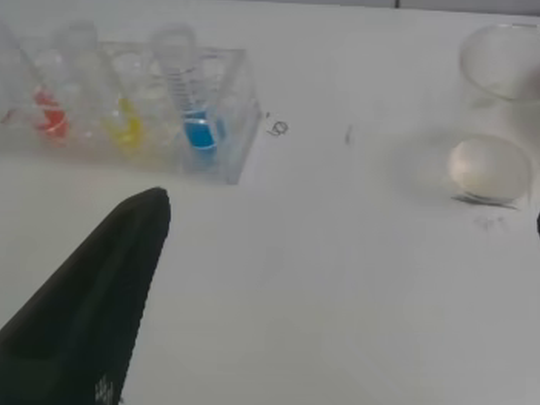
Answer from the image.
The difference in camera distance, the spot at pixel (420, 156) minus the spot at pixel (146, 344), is 6.2 cm.
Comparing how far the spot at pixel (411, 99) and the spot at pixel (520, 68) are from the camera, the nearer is the spot at pixel (520, 68).
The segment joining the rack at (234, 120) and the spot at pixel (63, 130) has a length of 16.0 cm.
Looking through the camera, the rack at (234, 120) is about 41.8 cm away.
